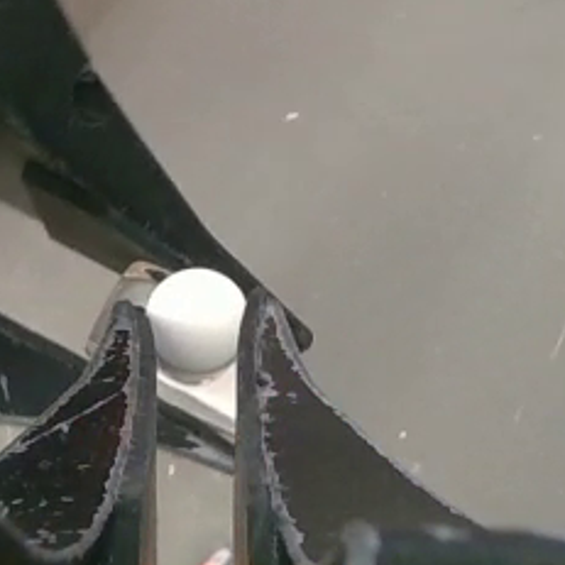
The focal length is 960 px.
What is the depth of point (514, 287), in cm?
46.2
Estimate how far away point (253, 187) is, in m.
0.49
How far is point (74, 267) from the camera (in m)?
0.50
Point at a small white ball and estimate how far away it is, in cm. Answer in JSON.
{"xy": [194, 309], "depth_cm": 13.4}
